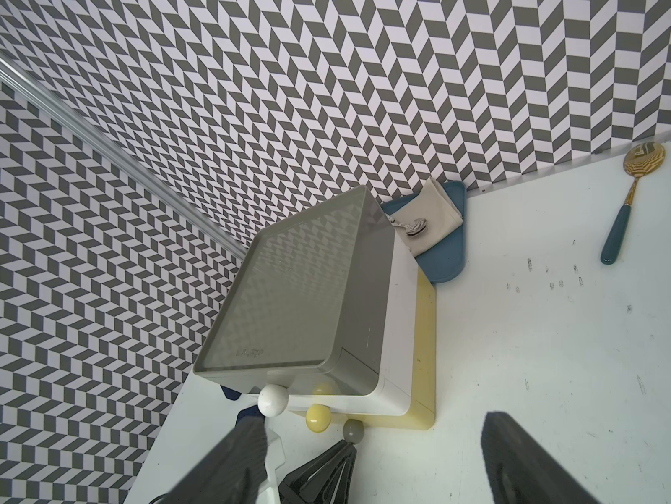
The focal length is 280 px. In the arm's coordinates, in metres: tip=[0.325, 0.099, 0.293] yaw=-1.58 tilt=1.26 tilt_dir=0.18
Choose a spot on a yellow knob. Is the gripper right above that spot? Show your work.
Yellow knob: at (319, 413)
Going straight down, the gripper lands at: (506, 502)
Gap right in the image: about -0.152 m
Gap up in the image: about 0.068 m
Image right, in the arm's axes = (cos(yaw), sin(yaw)) = (cos(-1.58), sin(-1.58)) = (-0.009, -1.000)
Image up, in the arm's axes = (-sin(yaw), cos(yaw)) = (1.000, -0.009)
Move = gap right * image right + gap up * image up = -0.152 * (-0.009, -1.000) + 0.068 * (1.000, -0.009) = (0.069, 0.151) m
New position = tip + move = (0.325, 0.099) + (0.069, 0.151) = (0.394, 0.250) m
Distance to move = sqrt(0.069^2 + 0.151^2) = 0.166 m
Lined up (within 0.02 m)? 0.166 >= 0.02, so no
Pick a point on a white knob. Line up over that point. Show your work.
White knob: at (274, 396)
Going straight down, the gripper lands at: (506, 502)
Gap right in the image: about -0.152 m
Gap up in the image: about 0.065 m
Image right, in the arm's axes = (cos(yaw), sin(yaw)) = (cos(-1.58), sin(-1.58)) = (-0.009, -1.000)
Image up, in the arm's axes = (-sin(yaw), cos(yaw)) = (1.000, -0.009)
Move = gap right * image right + gap up * image up = -0.152 * (-0.009, -1.000) + 0.065 * (1.000, -0.009) = (0.066, 0.151) m
New position = tip + move = (0.325, 0.099) + (0.066, 0.151) = (0.391, 0.250) m
Distance to move = sqrt(0.066^2 + 0.151^2) = 0.165 m
Lined up already (within 0.02 m)? 0.165 >= 0.02, so no
